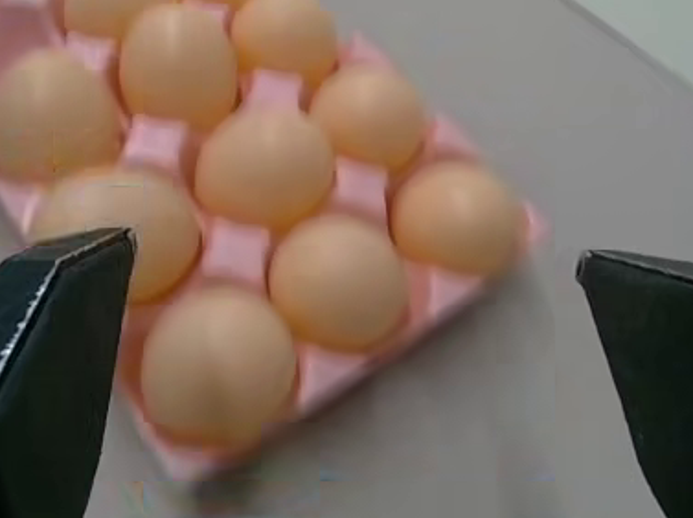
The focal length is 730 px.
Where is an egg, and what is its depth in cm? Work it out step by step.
Location: (219, 349)
Edges: (218, 287), (218, 445)
Span in the image = 445 - 287 = 158 px
True span ≈ 4.0 cm
Distance = focal length × true span / span in the image = 730 × 4.0 / 158 = 18.5 cm
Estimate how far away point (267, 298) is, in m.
0.200
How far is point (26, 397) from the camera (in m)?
0.063
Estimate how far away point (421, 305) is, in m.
0.214
